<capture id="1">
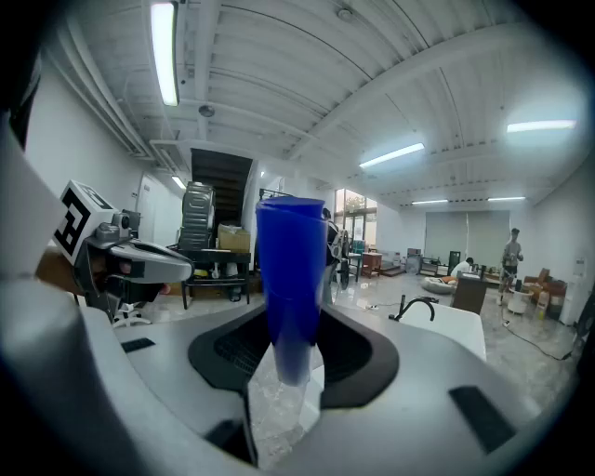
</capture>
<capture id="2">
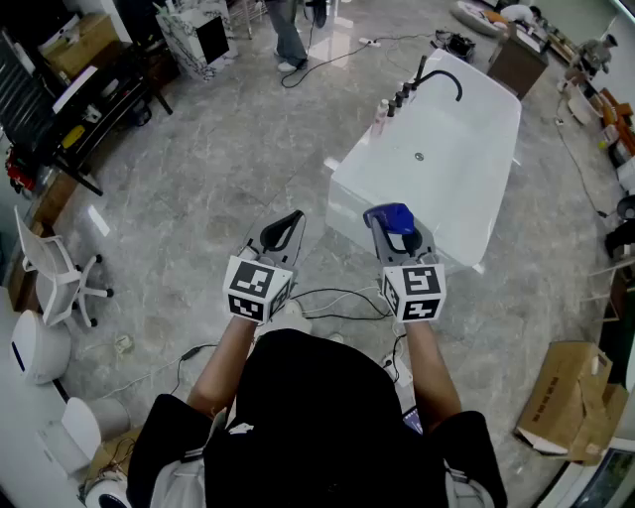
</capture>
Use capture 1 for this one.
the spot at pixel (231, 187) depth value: 3.23m.
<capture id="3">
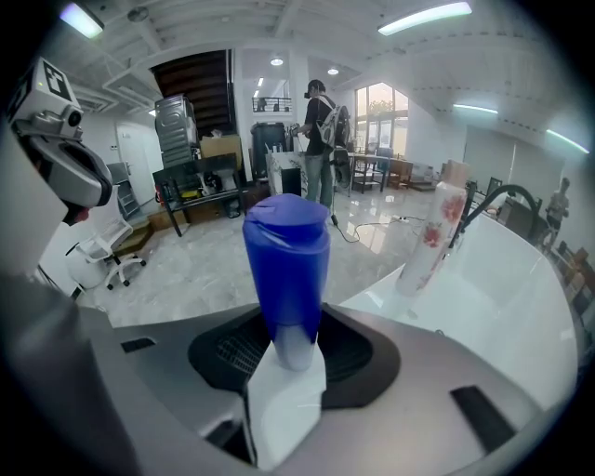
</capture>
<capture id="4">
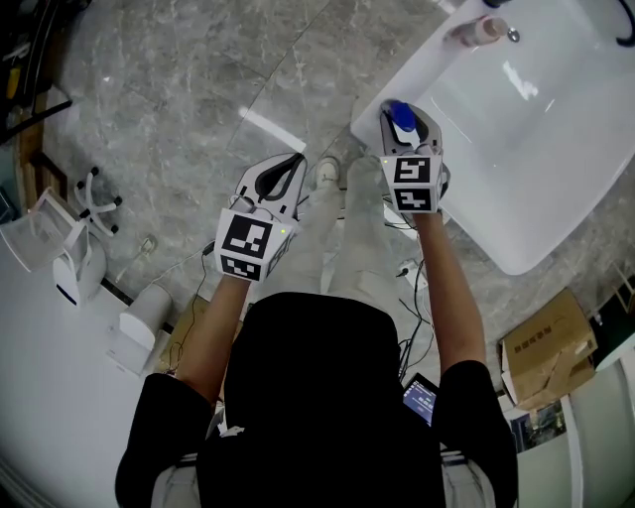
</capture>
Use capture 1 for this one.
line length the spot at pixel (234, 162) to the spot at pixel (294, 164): 1.37m.
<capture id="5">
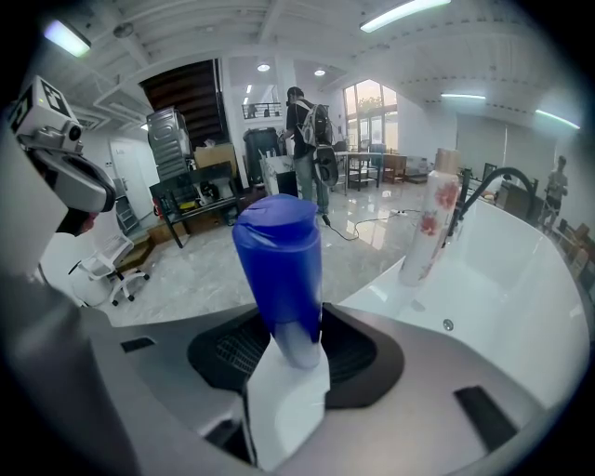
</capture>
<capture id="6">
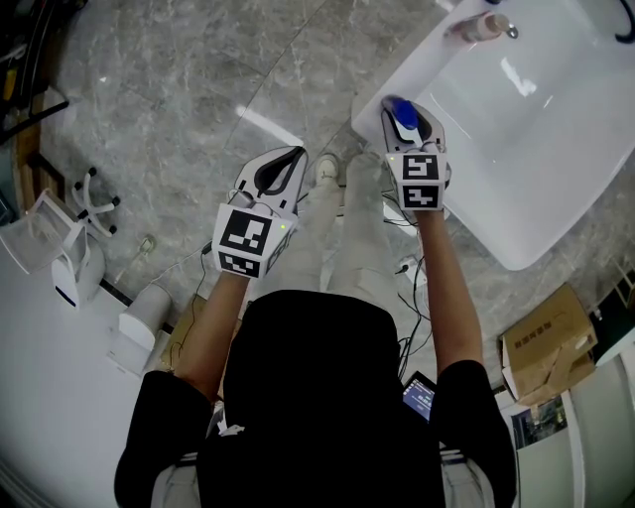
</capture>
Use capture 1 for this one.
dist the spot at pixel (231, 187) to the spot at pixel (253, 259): 1.95m.
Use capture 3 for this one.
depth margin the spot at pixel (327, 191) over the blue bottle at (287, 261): 1.60m.
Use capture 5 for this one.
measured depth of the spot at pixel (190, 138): 2.41m.
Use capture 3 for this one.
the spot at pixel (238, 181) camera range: 1.61m.
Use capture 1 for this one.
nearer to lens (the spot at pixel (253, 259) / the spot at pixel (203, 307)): The spot at pixel (203, 307).
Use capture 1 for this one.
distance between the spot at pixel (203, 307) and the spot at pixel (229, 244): 1.09m.
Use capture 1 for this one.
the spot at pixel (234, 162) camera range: 2.83m.
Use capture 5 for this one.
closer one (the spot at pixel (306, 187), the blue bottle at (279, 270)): The blue bottle at (279, 270).
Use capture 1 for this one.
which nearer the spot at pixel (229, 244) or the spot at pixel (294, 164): The spot at pixel (229, 244).
